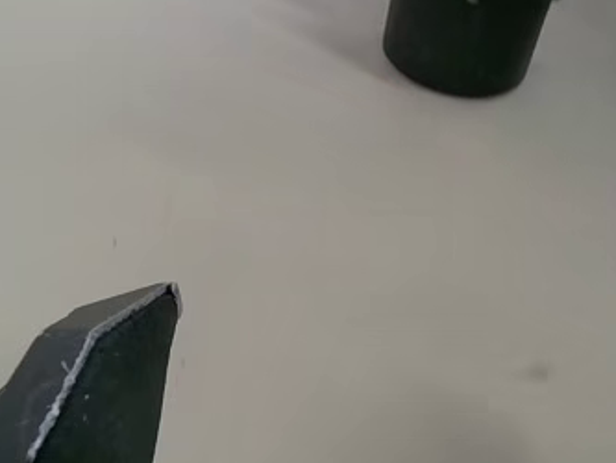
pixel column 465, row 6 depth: 0.207 m
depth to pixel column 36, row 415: 0.066 m
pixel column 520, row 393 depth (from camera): 0.137 m
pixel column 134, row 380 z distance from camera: 0.084 m
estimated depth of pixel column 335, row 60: 0.228 m
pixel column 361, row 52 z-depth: 0.234 m
